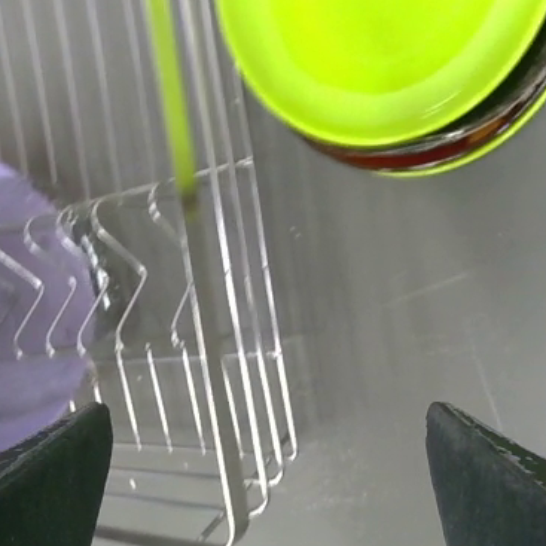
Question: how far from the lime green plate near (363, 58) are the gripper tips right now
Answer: The lime green plate near (363, 58) is 7.5 inches away.

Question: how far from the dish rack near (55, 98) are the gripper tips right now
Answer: The dish rack is 14.5 inches away.

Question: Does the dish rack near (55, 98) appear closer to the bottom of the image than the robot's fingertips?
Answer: No.

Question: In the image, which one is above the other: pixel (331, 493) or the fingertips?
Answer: In the image, the fingertips are above pixel (331, 493).

